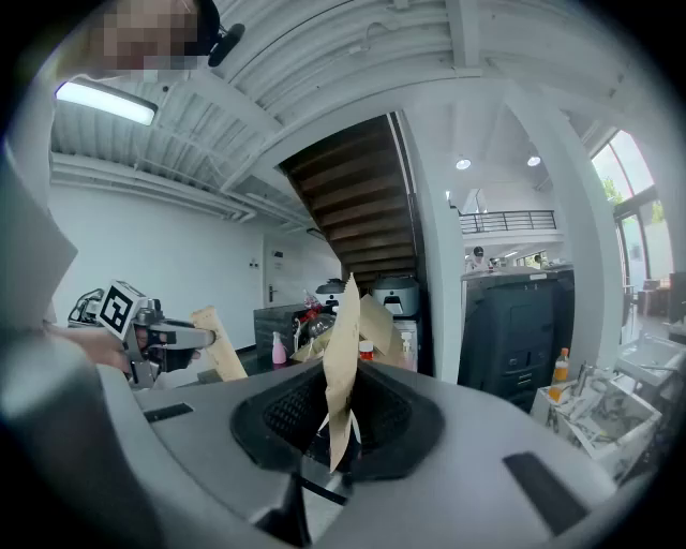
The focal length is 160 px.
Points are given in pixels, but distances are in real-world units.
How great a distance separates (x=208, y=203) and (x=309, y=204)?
141.8 centimetres

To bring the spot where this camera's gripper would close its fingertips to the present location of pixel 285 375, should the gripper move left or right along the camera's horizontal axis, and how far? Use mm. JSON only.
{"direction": "left", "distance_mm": 26}

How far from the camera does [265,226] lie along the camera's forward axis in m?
2.88

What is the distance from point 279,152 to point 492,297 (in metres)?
2.10

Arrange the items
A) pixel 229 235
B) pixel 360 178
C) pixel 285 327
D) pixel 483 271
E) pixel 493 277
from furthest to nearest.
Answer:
pixel 229 235 → pixel 360 178 → pixel 285 327 → pixel 483 271 → pixel 493 277

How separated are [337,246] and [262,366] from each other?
6.786 feet

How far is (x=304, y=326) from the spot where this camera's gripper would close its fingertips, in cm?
117.5

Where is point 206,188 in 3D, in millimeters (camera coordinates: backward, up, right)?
(-1789, 1340, -2052)

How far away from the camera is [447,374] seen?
738mm

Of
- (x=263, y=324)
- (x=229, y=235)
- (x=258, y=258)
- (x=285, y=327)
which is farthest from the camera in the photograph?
(x=258, y=258)

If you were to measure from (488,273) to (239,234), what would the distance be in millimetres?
3186

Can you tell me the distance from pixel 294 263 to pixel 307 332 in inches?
101.24

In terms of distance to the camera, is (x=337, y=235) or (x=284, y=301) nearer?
(x=337, y=235)

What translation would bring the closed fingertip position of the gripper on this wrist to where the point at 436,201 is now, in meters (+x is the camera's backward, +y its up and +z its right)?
(-0.701, 0.498, 0.540)

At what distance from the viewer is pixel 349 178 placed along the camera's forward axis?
5.466 feet

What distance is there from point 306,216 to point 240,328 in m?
2.27

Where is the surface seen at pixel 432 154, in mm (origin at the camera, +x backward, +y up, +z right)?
(-806, 783, 560)

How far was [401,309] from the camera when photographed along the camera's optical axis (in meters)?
1.61

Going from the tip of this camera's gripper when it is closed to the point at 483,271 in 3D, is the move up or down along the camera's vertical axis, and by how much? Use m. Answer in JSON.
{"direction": "up", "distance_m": 0.092}

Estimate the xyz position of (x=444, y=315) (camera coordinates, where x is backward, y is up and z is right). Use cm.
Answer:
(-78.1, -20.3, 53.8)

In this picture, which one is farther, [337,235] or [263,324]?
[337,235]

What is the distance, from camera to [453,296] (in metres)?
0.76

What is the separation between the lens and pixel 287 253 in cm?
335.6

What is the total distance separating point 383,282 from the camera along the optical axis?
175.8 cm

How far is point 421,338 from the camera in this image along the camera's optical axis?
1.55 metres

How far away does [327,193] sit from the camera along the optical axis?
192.9 cm

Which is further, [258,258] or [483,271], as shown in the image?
[258,258]
